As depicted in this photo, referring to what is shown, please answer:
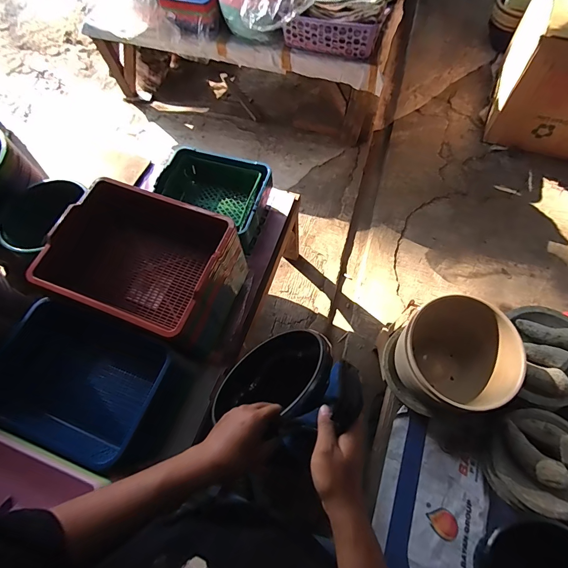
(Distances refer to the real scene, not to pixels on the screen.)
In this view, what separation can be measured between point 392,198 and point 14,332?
1.541 metres

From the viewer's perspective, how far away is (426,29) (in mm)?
2121

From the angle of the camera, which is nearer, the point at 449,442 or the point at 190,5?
the point at 449,442

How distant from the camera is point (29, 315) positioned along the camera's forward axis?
751 millimetres

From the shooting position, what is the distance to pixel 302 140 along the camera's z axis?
5.989 ft

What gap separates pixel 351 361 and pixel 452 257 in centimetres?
66.6

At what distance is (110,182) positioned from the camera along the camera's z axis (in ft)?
2.785

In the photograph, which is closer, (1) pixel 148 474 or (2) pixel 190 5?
(1) pixel 148 474

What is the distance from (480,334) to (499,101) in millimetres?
1322

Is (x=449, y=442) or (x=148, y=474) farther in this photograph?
(x=449, y=442)

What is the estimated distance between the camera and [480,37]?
6.575ft

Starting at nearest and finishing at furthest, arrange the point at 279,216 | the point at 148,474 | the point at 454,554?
the point at 148,474 → the point at 454,554 → the point at 279,216

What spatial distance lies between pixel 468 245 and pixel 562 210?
0.455m

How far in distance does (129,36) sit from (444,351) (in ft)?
6.077

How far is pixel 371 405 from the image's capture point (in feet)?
4.278

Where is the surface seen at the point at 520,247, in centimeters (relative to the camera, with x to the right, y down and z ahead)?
(105.7, -16.1, 152.3)

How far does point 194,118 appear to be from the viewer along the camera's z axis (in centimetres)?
195.4

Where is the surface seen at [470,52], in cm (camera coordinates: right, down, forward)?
(106.3, -131.8, 197.0)

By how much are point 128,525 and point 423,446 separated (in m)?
0.722

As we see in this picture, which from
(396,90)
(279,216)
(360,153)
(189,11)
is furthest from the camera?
(396,90)

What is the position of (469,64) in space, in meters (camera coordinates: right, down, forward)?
(1.040, -1.226, 1.931)

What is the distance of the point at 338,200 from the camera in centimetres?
170.5

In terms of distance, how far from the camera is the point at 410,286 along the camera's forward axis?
150.0cm
